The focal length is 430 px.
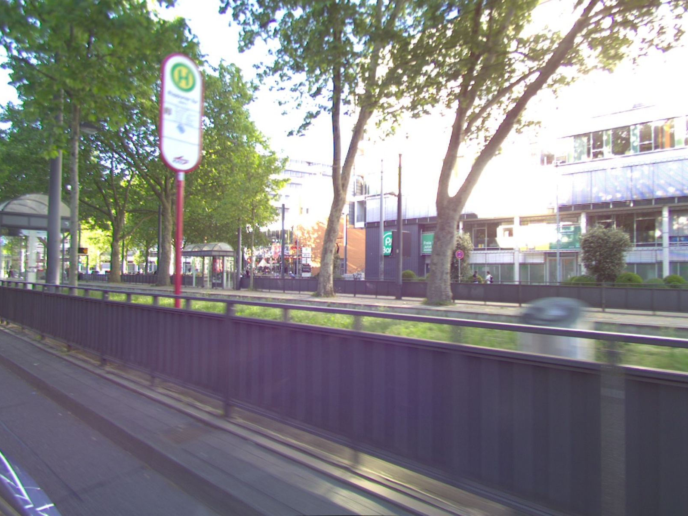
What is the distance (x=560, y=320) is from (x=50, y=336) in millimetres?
11284

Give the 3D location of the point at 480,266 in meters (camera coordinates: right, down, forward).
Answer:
(13.53, 0.85, 42.37)

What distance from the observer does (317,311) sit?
608 inches

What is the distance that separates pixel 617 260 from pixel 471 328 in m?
21.0

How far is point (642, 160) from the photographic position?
3240cm

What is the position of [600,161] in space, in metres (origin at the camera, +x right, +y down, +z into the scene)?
(20.70, -7.53, 34.23)

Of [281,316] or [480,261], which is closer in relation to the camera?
[281,316]

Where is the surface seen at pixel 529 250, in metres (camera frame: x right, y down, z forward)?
(16.76, -0.61, 38.41)

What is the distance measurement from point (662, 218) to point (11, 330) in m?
39.7

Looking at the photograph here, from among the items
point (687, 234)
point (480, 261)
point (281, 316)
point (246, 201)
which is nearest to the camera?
point (281, 316)

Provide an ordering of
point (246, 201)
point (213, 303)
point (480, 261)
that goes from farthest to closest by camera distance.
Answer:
point (480, 261)
point (246, 201)
point (213, 303)

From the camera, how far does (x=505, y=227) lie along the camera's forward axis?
40.9 metres

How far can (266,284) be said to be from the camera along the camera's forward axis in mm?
27178

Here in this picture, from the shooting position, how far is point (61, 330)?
6.78 m

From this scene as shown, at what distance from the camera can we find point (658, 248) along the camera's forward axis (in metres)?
32.8

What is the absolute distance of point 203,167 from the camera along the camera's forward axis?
37.8m

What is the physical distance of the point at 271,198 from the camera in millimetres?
26353

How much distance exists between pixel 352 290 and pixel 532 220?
24.3 meters

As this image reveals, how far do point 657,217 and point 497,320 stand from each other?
1377 inches

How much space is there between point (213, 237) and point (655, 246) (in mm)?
47821

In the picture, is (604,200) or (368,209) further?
(368,209)

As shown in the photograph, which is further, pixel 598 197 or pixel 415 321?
pixel 598 197

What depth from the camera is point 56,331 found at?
6711mm
